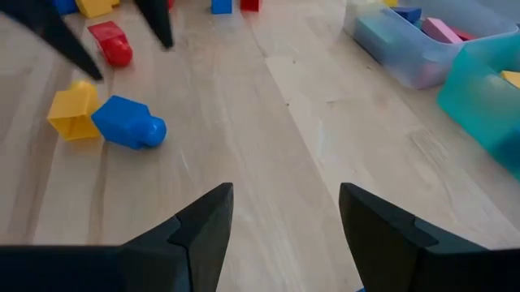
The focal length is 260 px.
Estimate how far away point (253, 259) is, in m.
0.195
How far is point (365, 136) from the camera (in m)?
0.275
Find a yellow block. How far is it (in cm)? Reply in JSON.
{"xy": [75, 109], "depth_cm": 23.6}
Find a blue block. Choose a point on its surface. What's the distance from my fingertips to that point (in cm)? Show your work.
Where the fingertips would meet: pixel (287, 192), depth ≈ 10.9 cm
Blue block: pixel (128, 124), depth ≈ 23.2 cm
Forward = object depth - fingertip depth = 23.2 - 10.9 = 12.3 cm
Right of the fingertips ≈ -12.8 cm
Down from the fingertips ≈ -3.9 cm
Total distance = √(forward² + right² + down²) = √(12.3² + (-12.8)² + (-3.9)²) = 18.2 cm
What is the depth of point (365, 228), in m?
0.084
